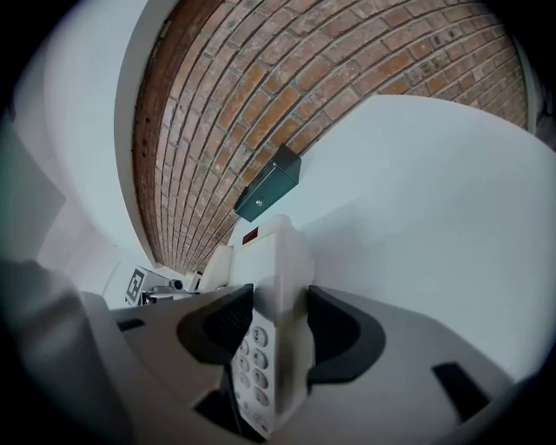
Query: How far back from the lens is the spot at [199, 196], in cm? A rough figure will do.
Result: 61 centimeters
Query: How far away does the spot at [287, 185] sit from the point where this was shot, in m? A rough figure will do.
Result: 0.32 meters
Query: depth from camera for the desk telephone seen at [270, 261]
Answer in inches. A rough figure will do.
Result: 4 inches
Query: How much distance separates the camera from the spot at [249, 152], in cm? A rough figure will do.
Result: 43 centimeters
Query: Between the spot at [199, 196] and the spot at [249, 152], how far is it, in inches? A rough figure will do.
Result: 15 inches
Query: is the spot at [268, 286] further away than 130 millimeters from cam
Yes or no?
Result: no
